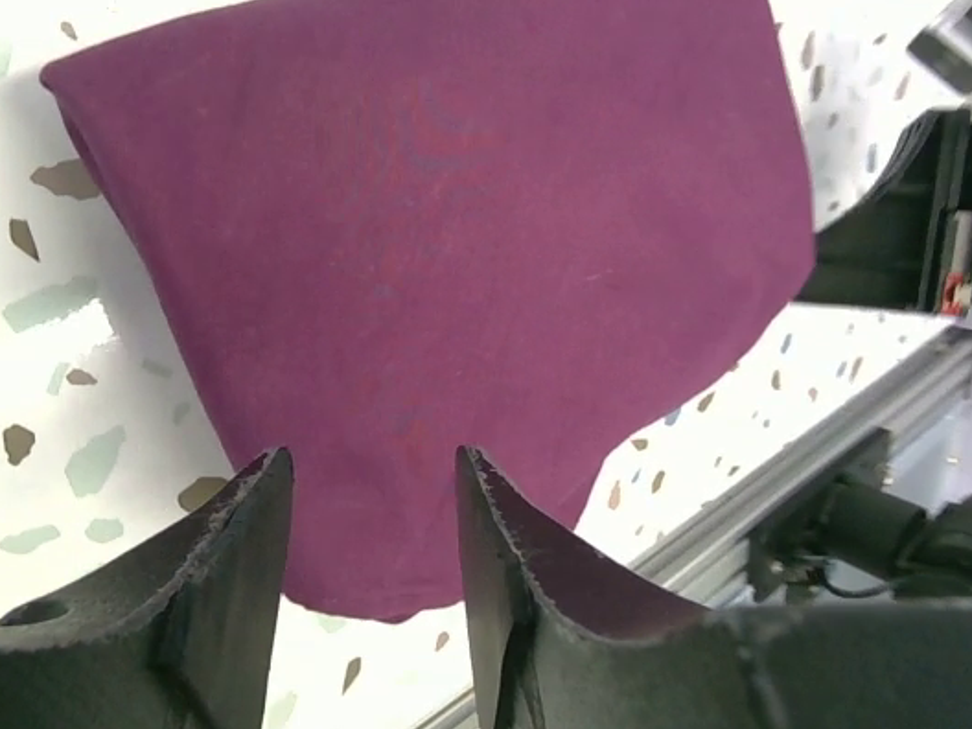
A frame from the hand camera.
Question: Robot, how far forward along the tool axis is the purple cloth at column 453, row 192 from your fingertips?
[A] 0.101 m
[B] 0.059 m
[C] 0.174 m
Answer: [A] 0.101 m

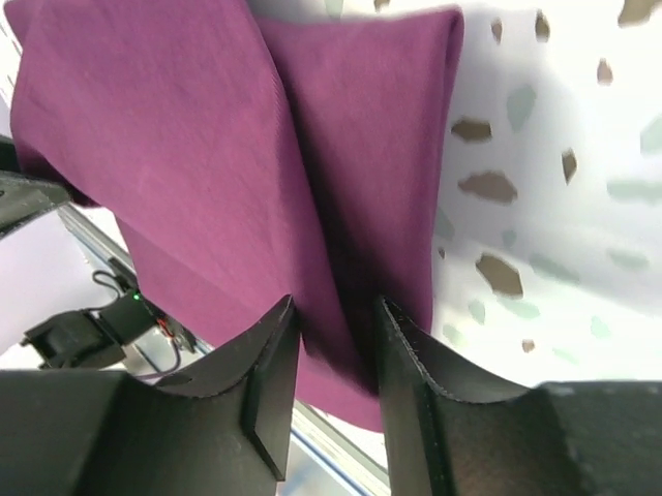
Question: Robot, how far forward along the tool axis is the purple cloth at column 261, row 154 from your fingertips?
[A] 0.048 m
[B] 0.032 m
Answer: [B] 0.032 m

